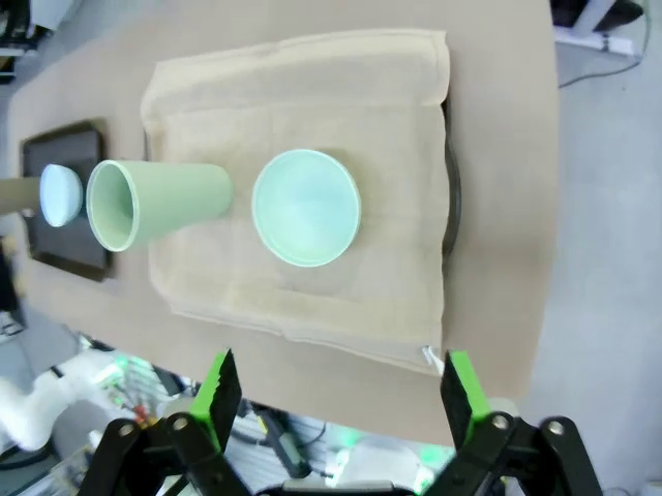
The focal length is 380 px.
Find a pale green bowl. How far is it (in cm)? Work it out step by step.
Location: (306, 200)
Endpoints: (306, 150), (306, 267)
Size in pixels = 267 - 150 = 117 px
Physical size: about 11.5 cm
Distance from the camera = focal length * physical size / size in pixels = 380 * 11.5 / 117 = 37.4 cm
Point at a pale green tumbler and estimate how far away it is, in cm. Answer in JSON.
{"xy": [139, 200], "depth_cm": 29.6}
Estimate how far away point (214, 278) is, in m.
0.480
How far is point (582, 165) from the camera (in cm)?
100.2
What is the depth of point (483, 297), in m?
0.367
